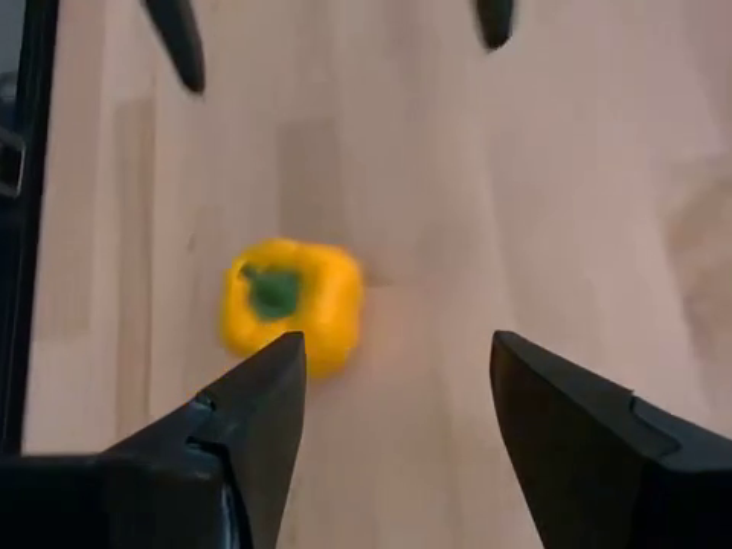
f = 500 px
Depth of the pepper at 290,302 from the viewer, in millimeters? 247 millimeters.
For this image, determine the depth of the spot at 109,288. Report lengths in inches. 14 inches.
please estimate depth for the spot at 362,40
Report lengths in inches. 15 inches.
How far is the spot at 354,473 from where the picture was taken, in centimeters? 29 centimeters.
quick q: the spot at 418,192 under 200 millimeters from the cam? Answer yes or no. No.
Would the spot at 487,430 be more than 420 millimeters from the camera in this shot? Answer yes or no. No.
